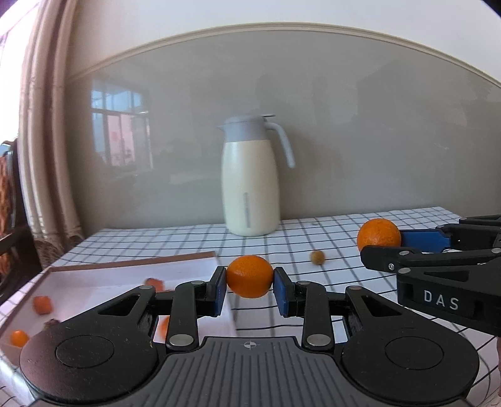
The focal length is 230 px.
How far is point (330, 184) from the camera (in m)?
0.63
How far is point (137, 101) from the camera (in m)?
0.57
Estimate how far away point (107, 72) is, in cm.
54.3
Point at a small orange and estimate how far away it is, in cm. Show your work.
Pixel: (249, 274)
Edge pixels: (249, 255), (249, 298)
Span in pixels = 298 - 255 = 43 px
Real span ≈ 2.8 cm
Distance = focal length × real span / span in pixels = 230 × 2.8 / 43 = 15.0 cm
